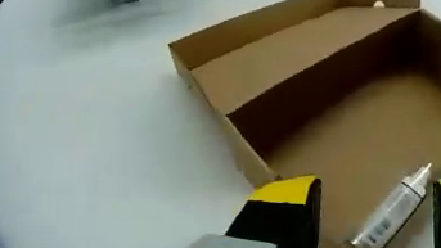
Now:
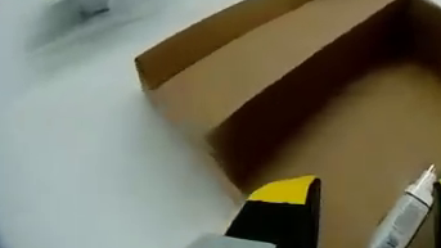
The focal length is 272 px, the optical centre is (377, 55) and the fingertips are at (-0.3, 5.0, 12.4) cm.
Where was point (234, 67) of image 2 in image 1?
[260, 61]
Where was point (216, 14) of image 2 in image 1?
[245, 14]
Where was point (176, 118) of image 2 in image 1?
[208, 97]
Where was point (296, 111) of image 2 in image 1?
[309, 105]
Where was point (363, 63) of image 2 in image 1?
[371, 71]
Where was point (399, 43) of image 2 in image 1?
[406, 55]
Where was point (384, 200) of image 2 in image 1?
[381, 191]
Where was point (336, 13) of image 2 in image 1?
[352, 23]
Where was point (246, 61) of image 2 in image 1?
[269, 57]
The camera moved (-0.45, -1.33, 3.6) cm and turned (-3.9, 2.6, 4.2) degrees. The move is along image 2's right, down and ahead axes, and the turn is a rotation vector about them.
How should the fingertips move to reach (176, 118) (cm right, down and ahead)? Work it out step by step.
Same point in image 1: (208, 97)
Lens distortion: too large to triangulate
Depth ≈ 15.7 cm
Right of the camera ≈ -14.9 cm
Down from the camera ≈ 4.7 cm
Offset = (right, down, depth) − fingertips = (-14.9, 4.7, 15.7) − (-0.3, 5.0, 12.4) = (-14.6, -0.3, 3.3) cm
If I closed now, would that point be between the fingertips? no
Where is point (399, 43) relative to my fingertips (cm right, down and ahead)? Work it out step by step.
Same point in image 1: (406, 55)
Lens distortion: small
Without the rotation = (406, 55) rotated by (3.9, -2.6, -4.2) degrees = (393, 35)
Shift in y = 35 − 43 = -8 px, too small to triangulate
Depth ≈ 36.9 cm
Right of the camera = (x − centre x) × depth / focal length = (399 − 377) × 36.9 / 272 = 3.0 cm
Down from the camera = (y − centre y) × depth / focal length = (43 − 55) × 36.9 / 272 = -1.6 cm
Offset = (right, down, depth) − fingertips = (3.0, -1.6, 36.9) − (-0.3, 5.0, 12.4) = (3.3, -6.6, 24.5) cm
If I closed now, would that point be between the fingertips? no
